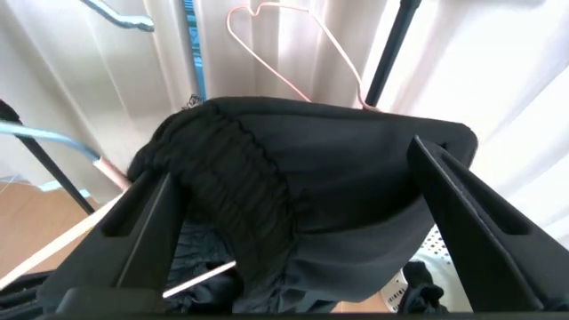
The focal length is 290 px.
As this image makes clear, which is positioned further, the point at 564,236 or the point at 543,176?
the point at 564,236

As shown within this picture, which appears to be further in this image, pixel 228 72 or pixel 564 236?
pixel 564 236

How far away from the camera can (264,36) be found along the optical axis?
1.939 feet

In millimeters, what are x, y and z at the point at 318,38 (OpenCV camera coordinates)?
(76, -253, 596)

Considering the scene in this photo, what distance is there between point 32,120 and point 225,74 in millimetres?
725

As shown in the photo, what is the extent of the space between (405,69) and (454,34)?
0.399 ft

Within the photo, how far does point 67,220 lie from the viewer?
130.5 centimetres

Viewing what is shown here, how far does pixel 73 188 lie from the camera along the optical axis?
0.861 metres

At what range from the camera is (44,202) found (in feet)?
4.431

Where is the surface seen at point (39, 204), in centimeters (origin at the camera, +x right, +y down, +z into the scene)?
(-114.8, 21.3, 133.8)

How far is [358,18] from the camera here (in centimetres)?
53.9

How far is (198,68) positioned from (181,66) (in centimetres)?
3.9

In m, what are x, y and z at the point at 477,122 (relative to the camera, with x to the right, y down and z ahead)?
(0.480, -0.093, 0.696)

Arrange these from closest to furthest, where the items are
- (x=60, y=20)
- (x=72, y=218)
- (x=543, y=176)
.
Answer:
(x=60, y=20)
(x=543, y=176)
(x=72, y=218)

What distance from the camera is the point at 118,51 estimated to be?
2.150ft

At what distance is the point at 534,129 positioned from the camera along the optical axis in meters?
0.677

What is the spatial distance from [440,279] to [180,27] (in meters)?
1.347

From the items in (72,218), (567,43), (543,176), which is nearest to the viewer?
(567,43)

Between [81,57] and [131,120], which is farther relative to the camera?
[131,120]

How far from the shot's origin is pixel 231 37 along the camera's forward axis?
0.605 metres

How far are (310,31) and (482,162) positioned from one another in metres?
0.610

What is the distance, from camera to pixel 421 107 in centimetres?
70.5

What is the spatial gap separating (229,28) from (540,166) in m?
0.877
